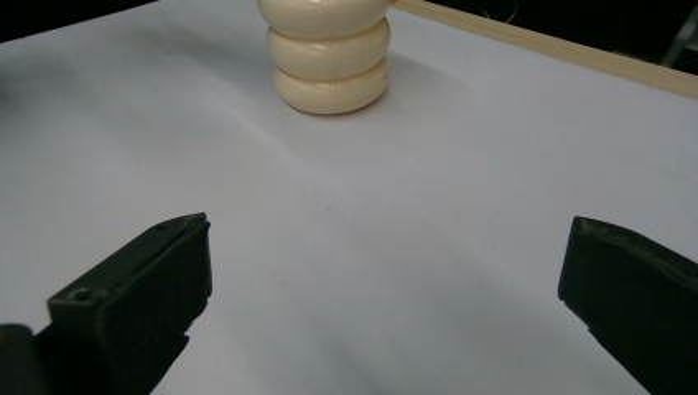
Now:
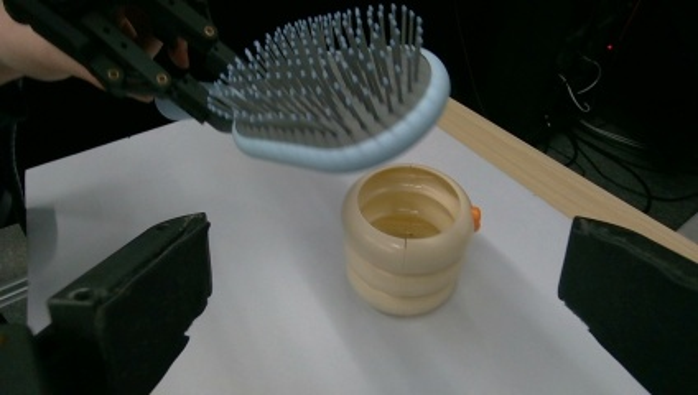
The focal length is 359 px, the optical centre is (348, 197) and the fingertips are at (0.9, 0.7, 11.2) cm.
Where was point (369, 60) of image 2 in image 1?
out of view
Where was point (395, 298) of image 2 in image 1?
[325, 85]
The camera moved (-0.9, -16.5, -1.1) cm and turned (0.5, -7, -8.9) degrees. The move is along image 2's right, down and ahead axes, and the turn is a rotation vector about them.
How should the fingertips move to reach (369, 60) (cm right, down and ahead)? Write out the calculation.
In image 1: out of view, so can't triangulate
Depth ~ 14.5 cm
Right of the camera = (x - centre x) * depth / focal length = (369 - 348) * 14.5 / 359 = 0.8 cm
Down from the camera = (y - centre y) * depth / focal length = (60 - 197) * 14.5 / 359 = -5.5 cm
Offset = (right, down, depth) - fingertips = (0.8, -5.5, 14.5) - (0.9, 0.7, 11.2) = (-0.1, -6.2, 3.3) cm
Would closing now pinch that exact spot? no
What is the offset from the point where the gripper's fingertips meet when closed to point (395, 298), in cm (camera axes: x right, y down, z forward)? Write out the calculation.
In image 1: (325, 85)
Lens distortion: small
Without the rotation = (325, 85) rotated by (-0.5, 7, 8.9) degrees = (386, 89)
Parallax in y = 89 - 298 = -209 px
Pixels from centre = 89 - 197 = -108 px
Depth = (focal length * move down - pixels from centre * move ahead) / parallax = (359 * (-16.5) - (-108) * (-1.1)) / (-209) = (-5923.5 - 118.8) / (-209) = -6042.3 / (-209) = 28.9 cm
Right of the camera = (x - centre x) * depth / focal length = (395 - 348) * 28.9 / 359 = 3.8 cm
Down from the camera = (y - centre y) * depth / focal length = (298 - 197) * 28.9 / 359 = 8.1 cm
Offset = (right, down, depth) - fingertips = (3.8, 8.1, 28.9) - (0.9, 0.7, 11.2) = (2.9, 7.4, 17.7) cm
Would closing now pinch that exact spot? no
